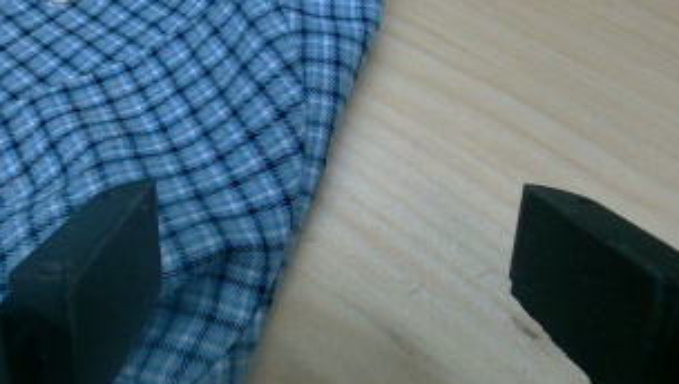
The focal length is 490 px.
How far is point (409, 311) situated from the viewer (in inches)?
5.49

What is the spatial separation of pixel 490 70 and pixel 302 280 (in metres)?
0.104

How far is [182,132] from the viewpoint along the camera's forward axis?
145 mm

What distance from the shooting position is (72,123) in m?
0.142

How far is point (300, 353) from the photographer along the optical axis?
0.131 metres

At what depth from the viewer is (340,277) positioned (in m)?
0.142

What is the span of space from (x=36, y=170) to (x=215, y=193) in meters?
0.058

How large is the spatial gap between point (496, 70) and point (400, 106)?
0.040m

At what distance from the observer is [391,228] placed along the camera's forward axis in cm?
15.0

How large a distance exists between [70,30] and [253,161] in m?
0.099

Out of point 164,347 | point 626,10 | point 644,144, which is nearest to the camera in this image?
point 164,347

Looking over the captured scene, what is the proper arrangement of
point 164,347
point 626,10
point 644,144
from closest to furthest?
point 164,347 → point 644,144 → point 626,10

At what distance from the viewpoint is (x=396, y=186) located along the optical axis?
157 millimetres

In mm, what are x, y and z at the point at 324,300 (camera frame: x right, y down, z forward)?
(-4, 31, 139)

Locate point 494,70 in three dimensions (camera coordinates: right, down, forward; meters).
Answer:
(0.056, -0.045, 0.182)

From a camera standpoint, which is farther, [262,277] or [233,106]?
[233,106]

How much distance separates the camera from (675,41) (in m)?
0.194

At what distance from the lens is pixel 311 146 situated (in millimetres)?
142

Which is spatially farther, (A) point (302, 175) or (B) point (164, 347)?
(A) point (302, 175)

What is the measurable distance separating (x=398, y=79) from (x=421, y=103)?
0.013 metres

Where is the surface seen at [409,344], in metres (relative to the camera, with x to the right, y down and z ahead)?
(0.019, 0.041, 0.135)

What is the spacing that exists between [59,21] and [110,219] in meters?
0.139
